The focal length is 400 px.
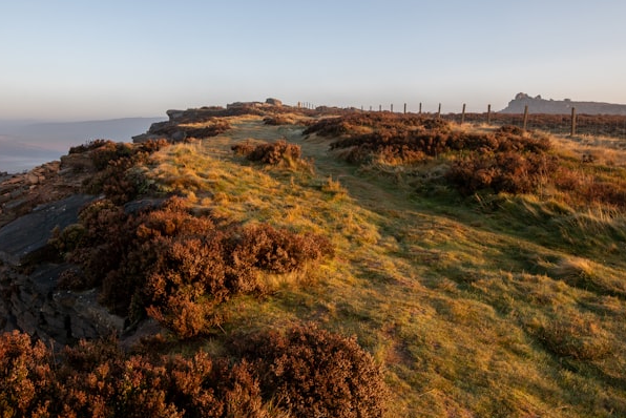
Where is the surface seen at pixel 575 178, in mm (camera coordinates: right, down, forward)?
(8593, -1140, 14707)

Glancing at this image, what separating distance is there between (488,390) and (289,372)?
7.63 ft

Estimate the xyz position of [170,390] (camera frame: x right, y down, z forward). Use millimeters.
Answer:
(-1310, 1614, 3642)

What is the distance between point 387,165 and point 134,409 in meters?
14.8

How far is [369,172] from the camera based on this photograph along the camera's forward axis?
16.9 meters

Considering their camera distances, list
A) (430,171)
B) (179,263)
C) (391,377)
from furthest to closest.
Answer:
(430,171)
(179,263)
(391,377)

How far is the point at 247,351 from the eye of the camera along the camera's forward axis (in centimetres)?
470

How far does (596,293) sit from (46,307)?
9782mm

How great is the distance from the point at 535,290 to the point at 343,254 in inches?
134

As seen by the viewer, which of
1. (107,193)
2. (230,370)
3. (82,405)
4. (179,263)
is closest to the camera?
(82,405)

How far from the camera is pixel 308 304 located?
6323 millimetres

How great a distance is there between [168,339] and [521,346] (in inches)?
186

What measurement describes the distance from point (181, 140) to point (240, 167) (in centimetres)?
1596

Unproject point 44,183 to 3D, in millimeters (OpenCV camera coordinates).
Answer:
(-9992, -951, 13726)

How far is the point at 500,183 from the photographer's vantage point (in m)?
13.8

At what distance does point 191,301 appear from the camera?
18.2 feet

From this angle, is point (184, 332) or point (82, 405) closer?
point (82, 405)

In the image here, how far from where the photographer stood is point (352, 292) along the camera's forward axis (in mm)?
6915

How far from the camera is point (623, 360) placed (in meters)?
5.91

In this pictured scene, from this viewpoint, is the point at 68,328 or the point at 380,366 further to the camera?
the point at 68,328

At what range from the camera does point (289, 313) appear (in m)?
5.99

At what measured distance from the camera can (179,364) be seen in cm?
397
